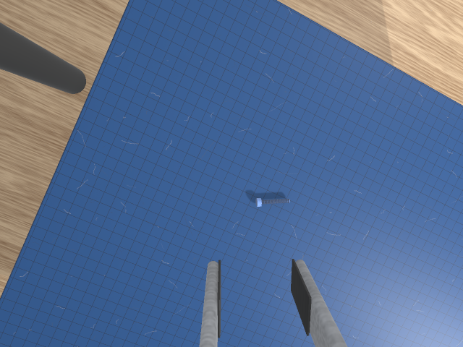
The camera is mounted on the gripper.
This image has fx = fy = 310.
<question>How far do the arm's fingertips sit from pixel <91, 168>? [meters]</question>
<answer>The separation between the fingertips and pixel <91, 168> measures 0.341 m.</answer>
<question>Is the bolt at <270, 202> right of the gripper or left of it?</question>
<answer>The bolt at <270, 202> lies to the gripper's right.</answer>
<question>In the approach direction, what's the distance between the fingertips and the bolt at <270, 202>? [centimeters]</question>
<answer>Along the gripper's pointing direction, the bolt at <270, 202> lies ahead of the fingertips by 29.9 cm.</answer>
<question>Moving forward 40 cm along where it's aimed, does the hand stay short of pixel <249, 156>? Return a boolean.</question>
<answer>False</answer>
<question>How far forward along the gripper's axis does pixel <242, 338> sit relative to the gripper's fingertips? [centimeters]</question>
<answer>Along the gripper's pointing direction, pixel <242, 338> lies ahead of the fingertips by 28.1 cm.</answer>
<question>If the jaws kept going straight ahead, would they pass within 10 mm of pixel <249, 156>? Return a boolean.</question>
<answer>False</answer>
